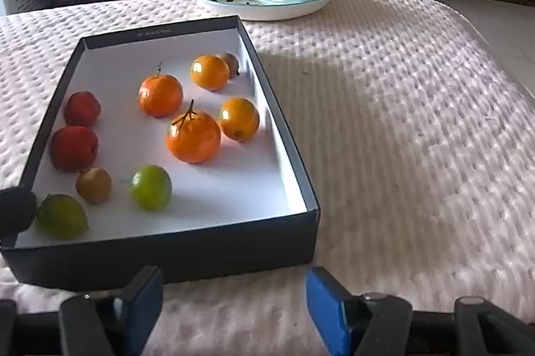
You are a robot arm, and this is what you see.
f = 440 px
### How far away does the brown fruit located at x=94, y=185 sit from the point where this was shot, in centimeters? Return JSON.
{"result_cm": 28.2}

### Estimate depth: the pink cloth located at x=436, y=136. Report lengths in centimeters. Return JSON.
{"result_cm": 33.8}

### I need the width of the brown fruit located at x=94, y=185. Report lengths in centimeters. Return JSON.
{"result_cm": 2.5}

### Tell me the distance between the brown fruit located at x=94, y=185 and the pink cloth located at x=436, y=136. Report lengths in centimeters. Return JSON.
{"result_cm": 26.8}

